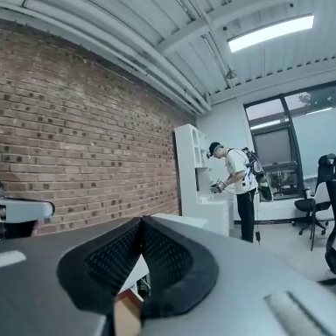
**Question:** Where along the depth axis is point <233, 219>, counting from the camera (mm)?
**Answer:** About 2662 millimeters.

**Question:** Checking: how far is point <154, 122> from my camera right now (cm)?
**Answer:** Roughly 170.5 centimeters.

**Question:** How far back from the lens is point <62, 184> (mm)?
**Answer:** Looks like 734 millimeters.

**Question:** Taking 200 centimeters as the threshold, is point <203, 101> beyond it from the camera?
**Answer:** Yes.

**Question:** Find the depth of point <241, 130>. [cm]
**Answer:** Around 259.7 centimeters.

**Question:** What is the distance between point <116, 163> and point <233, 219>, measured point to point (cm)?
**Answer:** Just about 264.6 centimeters.

